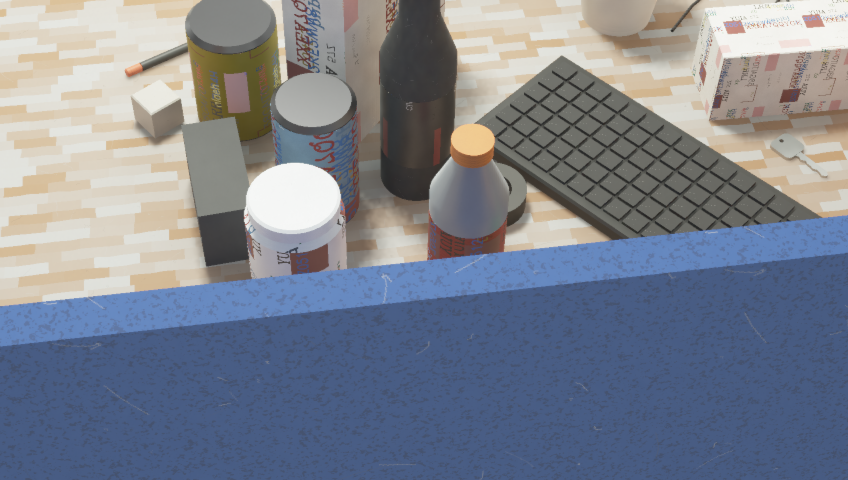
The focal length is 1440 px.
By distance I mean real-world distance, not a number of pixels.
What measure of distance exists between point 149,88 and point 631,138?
1.351ft

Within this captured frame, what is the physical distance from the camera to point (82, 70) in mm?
1284

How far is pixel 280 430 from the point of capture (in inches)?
25.36

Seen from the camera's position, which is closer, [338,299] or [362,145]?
[338,299]

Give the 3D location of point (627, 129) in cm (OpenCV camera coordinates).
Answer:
(17.3, -9.4, 122.8)

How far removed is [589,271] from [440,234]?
44.8cm

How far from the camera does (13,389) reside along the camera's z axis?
1.935 feet

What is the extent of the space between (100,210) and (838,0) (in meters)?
0.65

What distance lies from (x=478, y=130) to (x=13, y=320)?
1.578ft

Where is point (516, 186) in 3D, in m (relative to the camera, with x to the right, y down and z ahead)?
(0.076, -0.044, 1.181)

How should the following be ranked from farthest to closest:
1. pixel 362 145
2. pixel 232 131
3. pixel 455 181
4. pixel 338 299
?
pixel 362 145, pixel 232 131, pixel 455 181, pixel 338 299

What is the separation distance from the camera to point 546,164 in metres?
1.20

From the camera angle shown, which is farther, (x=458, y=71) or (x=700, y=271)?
(x=458, y=71)

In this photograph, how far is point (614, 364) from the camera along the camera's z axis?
2.112ft

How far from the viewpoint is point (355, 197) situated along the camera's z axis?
1.16 metres

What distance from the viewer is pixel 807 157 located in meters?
1.23

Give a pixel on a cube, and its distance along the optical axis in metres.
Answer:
[157, 108], 1.214 metres

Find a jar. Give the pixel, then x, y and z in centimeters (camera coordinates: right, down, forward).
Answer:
(294,222), at (-9.2, -1.2, 102.3)

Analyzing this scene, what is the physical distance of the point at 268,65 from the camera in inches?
46.47
